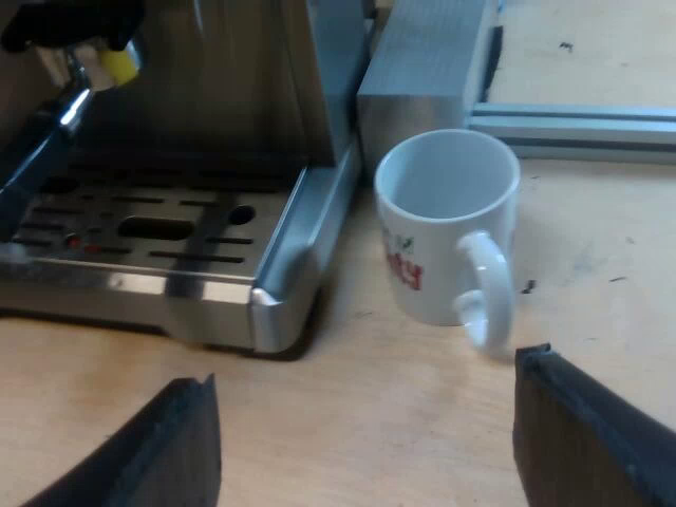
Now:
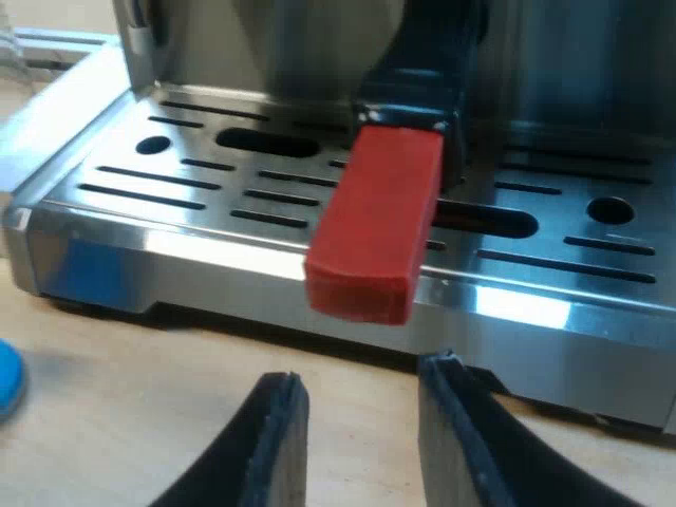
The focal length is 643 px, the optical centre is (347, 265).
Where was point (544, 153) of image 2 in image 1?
[220, 176]
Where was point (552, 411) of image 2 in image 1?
[216, 346]
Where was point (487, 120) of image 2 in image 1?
[192, 153]
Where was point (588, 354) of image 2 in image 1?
[202, 310]
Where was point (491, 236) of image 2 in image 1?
[162, 240]
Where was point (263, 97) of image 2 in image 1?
hidden
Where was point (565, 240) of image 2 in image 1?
[206, 238]
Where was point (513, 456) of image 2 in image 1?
on the gripper
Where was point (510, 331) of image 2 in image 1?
[159, 300]
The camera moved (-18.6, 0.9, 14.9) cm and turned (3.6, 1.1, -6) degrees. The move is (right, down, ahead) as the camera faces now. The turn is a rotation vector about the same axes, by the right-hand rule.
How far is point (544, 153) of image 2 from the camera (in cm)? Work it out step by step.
Match in image 1: (220, 176)
Lens distortion: small
Corrected for the turn = (220, 176) rotated by (-3.6, -1.1, 6) degrees = (216, 203)
Disparity in x = 216 − 544 = -328 px
Pixels from centre = 216 − 347 = -131 px
Depth = (focal length × move right − pixels from centre × move ahead) ÷ disparity = (643 × (-18.6) − (-131) × 14.9) ÷ (-328) = (-11959.8 − (-1951.9)) ÷ (-328) = -10007.9 ÷ (-328) = 30.5 cm
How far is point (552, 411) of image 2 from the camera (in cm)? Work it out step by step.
Match in image 1: (216, 346)
Lens distortion: small
Corrected for the turn = (216, 346) rotated by (-3.6, -1.1, 6) degrees = (192, 373)
Disparity in x = 192 − 552 = -360 px
Pixels from centre = 192 − 347 = -155 px
Depth = (focal length × move right − pixels from centre × move ahead) ÷ disparity = (643 × (-18.6) − (-155) × 14.9) ÷ (-360) = (-11959.8 − (-2309.5)) ÷ (-360) = -9650.3 ÷ (-360) = 26.8 cm
